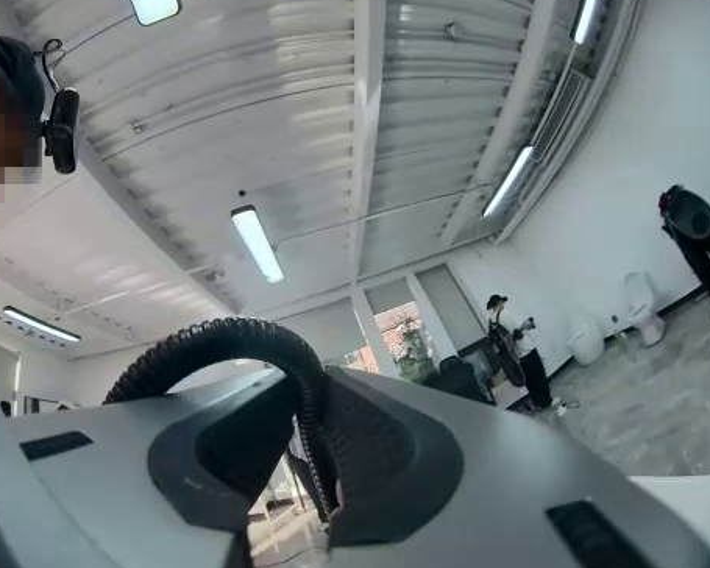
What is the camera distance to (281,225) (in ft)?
7.284

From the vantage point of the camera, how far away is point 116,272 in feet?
5.701

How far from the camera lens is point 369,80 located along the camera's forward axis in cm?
111.6

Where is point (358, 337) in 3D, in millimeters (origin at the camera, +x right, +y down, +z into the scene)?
(57, 815, 3593)

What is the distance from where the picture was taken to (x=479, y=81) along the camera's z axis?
1558mm

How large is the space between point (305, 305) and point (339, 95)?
295.0 cm

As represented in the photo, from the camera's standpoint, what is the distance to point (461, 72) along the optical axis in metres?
1.433

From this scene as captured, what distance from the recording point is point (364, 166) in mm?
1729

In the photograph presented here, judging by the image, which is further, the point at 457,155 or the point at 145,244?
the point at 457,155

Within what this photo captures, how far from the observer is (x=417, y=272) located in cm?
404.9

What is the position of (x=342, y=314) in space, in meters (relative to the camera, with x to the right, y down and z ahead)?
(-0.189, 0.480, 3.718)

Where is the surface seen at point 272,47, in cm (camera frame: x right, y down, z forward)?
(-40.1, -130.7, 86.7)

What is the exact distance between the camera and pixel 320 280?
354.7 cm

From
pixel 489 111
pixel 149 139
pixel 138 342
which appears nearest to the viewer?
pixel 149 139

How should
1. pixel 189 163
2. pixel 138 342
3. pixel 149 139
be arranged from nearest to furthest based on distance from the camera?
pixel 149 139 → pixel 189 163 → pixel 138 342

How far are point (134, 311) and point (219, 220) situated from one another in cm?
215.2

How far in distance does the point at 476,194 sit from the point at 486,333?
2.199m

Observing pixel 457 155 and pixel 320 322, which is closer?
pixel 457 155

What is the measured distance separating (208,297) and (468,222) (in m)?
4.037

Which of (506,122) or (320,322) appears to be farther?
(320,322)

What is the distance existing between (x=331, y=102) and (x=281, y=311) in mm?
3013

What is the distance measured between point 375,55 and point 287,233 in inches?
70.49

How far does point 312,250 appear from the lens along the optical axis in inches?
111.44
